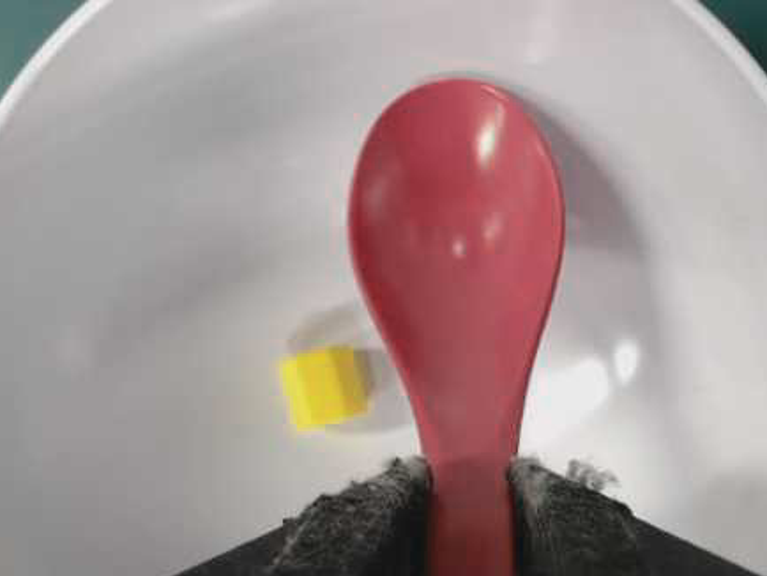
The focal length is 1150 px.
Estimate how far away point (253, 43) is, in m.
0.207
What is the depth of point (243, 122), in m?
0.221
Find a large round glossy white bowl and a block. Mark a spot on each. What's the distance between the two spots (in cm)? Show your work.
Large round glossy white bowl: at (144, 246), depth ≈ 22.7 cm
Block: at (324, 378), depth ≈ 23.6 cm
Difference in the image plane ≈ 4.3 cm
Depth difference = 23.6 - 22.7 = 0.9 cm
Straight-line distance = √(difference in the image plane² + depth difference²) = √(4.3² + 0.9²) = 4.4 cm
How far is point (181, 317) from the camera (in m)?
0.237
